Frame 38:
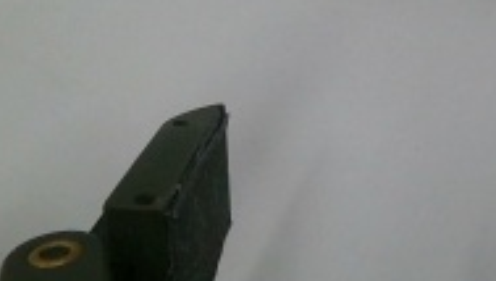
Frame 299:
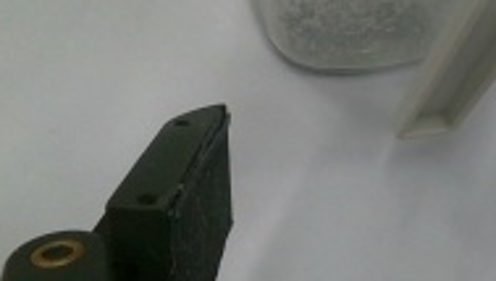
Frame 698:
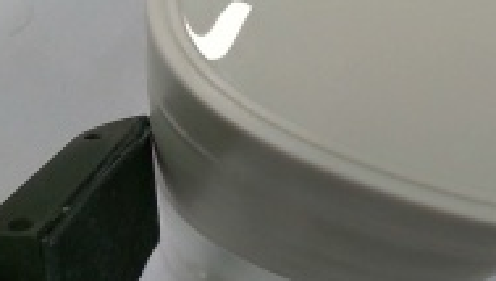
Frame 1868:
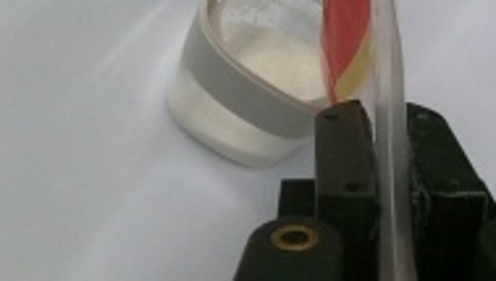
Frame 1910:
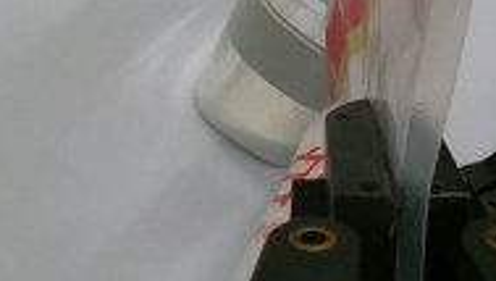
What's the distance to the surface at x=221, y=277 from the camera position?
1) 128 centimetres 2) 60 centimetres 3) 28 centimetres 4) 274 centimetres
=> 3)
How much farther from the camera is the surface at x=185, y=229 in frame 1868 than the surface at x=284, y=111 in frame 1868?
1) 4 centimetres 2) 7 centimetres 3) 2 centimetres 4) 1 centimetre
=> 2)
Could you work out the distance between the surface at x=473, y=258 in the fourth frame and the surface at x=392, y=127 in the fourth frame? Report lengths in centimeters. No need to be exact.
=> 3 centimetres
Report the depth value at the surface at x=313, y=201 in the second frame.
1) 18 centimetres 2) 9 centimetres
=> 1)
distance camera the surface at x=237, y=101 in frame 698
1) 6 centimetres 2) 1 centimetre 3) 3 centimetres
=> 1)
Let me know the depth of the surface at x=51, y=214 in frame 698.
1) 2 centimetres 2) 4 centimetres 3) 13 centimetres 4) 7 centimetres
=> 4)
